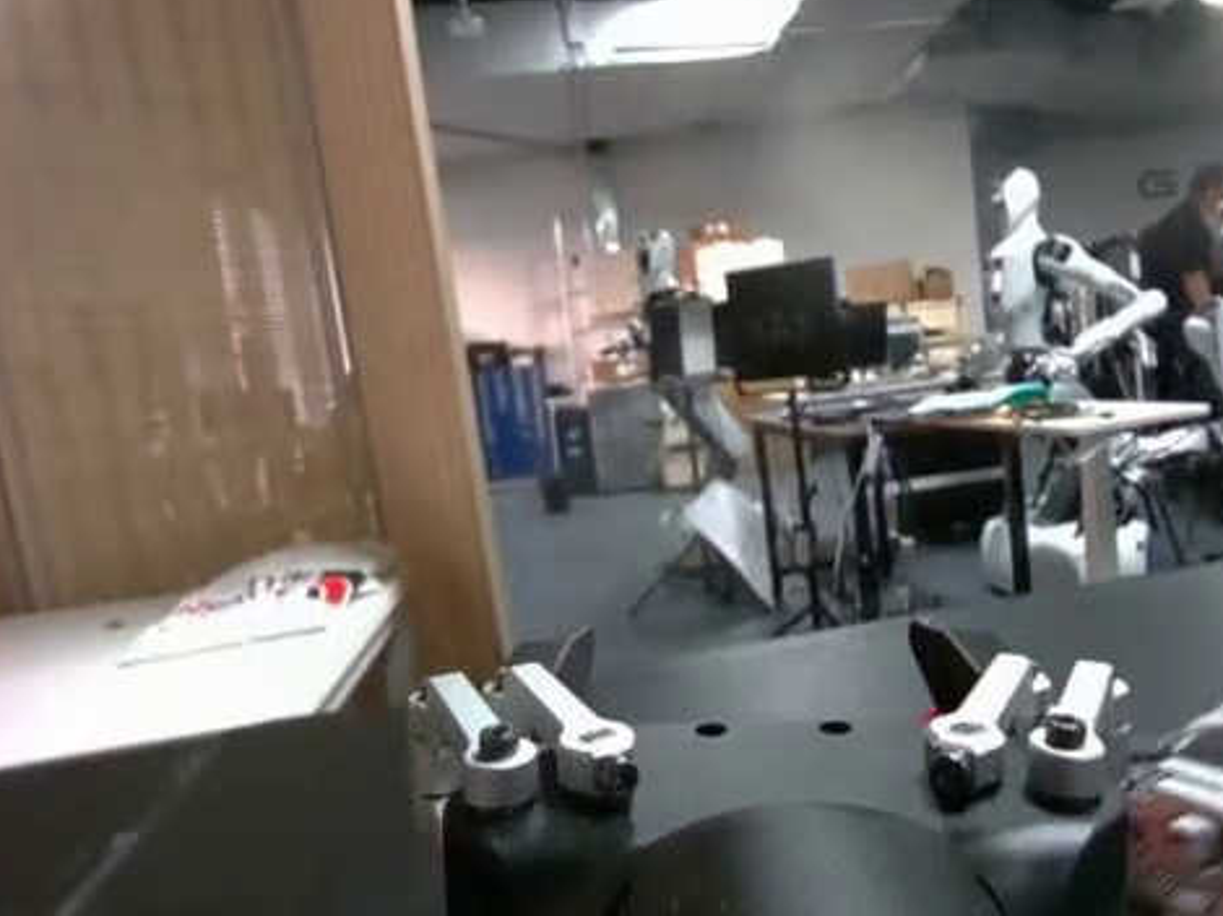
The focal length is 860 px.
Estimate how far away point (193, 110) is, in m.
1.304
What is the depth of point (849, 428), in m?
2.489
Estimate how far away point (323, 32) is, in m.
1.241
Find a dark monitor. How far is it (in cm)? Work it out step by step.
Position in the image: (787, 329)
Edge pixels: (728, 323), (842, 316)
Span in the image = sqrt((842 - 728)^2 + (323 - 316)^2) = 114 px
Real span ≈ 33.0 cm
Depth = focal length * real span / span in the image = 860 * 33.0 / 114 = 248.9 cm
